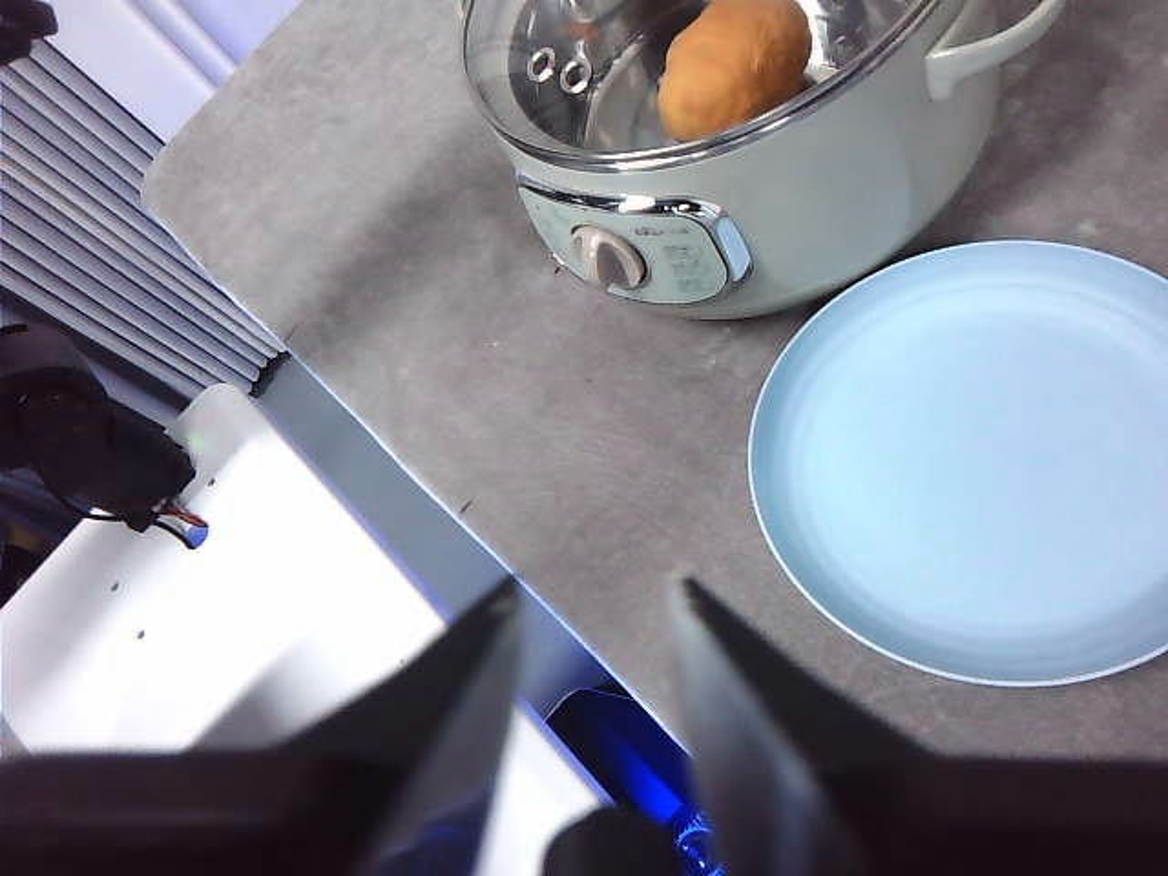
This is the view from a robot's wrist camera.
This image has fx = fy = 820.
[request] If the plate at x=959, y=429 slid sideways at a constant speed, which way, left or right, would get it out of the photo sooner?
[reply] right
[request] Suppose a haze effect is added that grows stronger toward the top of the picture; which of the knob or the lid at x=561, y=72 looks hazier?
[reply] the lid
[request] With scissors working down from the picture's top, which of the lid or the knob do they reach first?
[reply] the lid
